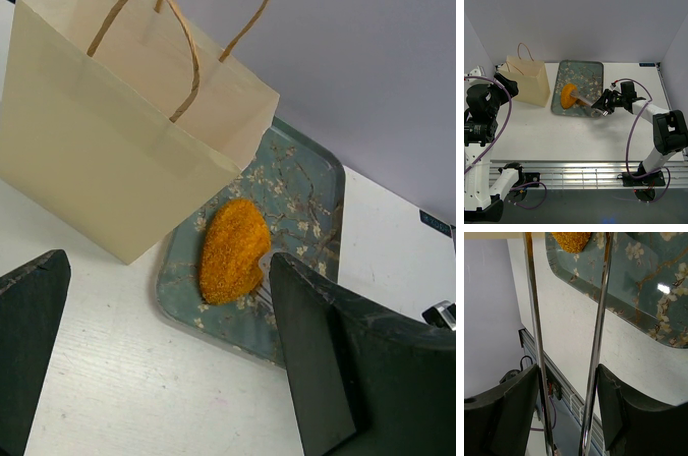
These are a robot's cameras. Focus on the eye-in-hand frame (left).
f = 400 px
Q1. Tool tip moves 38 cm along its heading. Still short of the bag @ <109, 141> afterwards?
A. No
B. Yes
A1. A

Q2. Relative to my gripper, is the bag @ <109, 141> on the left or the right?
A. left
B. right
A2. A

